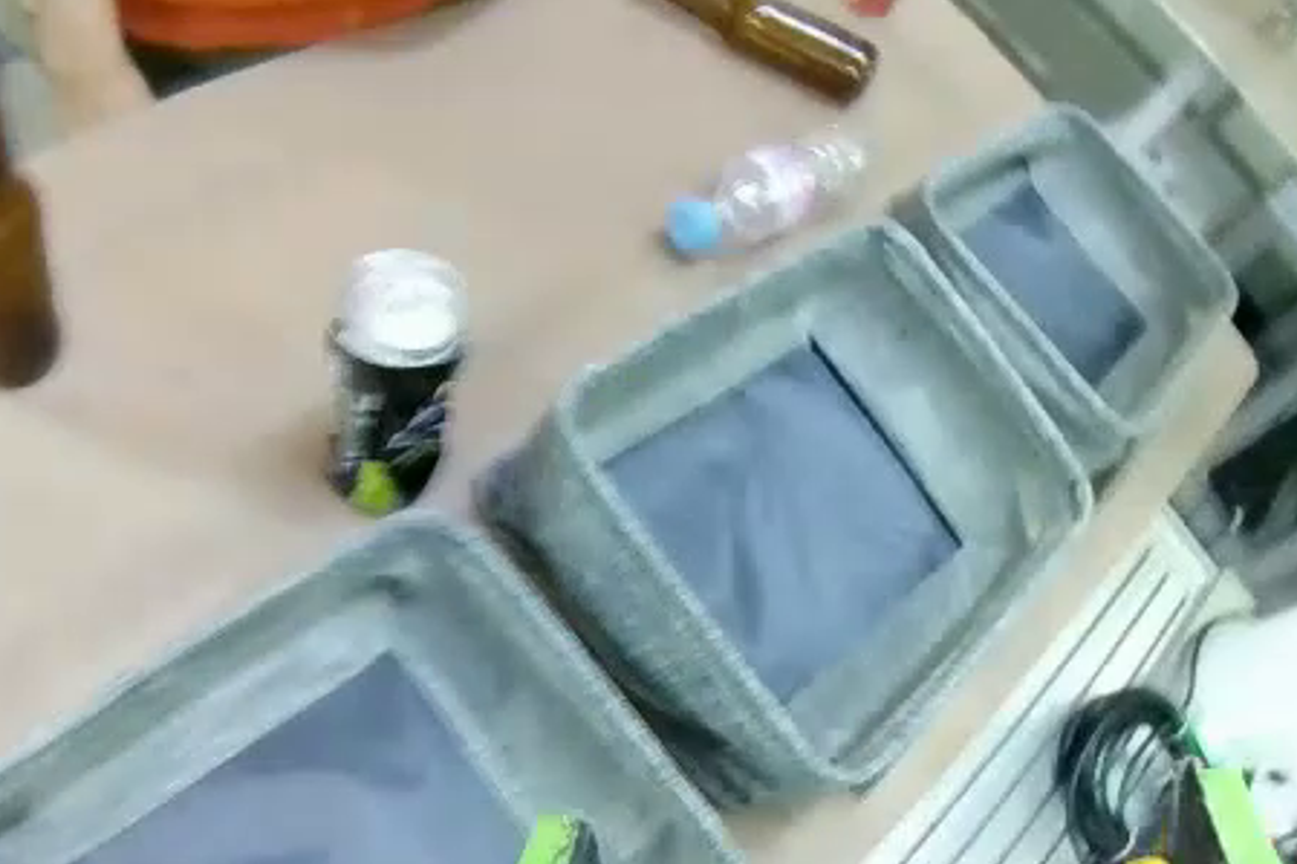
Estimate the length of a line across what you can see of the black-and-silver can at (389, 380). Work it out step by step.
Physical size ≈ 4.8 cm
Endpoints: (335, 380), (448, 382)
Size in the image = sqrt((448 - 335)^2 + (382 - 380)^2) = 113 px
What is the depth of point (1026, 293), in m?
0.777
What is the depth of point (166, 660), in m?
0.354
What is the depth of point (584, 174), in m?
0.643
